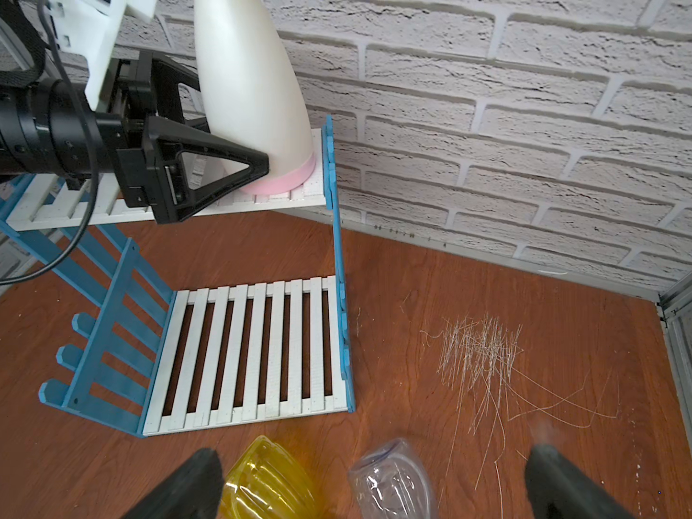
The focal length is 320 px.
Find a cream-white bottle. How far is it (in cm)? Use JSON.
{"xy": [251, 90], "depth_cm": 23.8}
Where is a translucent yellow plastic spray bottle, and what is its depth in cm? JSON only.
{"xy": [270, 499], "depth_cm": 34.6}
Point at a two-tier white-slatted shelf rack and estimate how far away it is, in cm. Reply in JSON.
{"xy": [136, 398], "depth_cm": 43.2}
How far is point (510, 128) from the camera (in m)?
0.458
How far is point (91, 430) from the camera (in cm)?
45.3
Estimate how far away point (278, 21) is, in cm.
43.5
